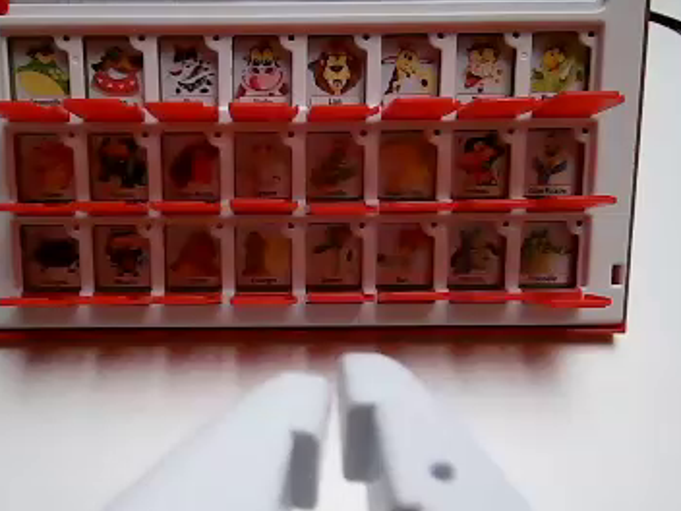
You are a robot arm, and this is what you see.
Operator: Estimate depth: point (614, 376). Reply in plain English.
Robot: Roughly 30.3 cm.
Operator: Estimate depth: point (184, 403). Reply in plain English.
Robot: Roughly 27.4 cm.
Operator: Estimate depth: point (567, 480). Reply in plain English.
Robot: Roughly 26.6 cm.
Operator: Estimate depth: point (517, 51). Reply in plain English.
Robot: Roughly 30.0 cm.
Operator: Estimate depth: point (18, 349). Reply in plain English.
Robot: Roughly 28.4 cm.
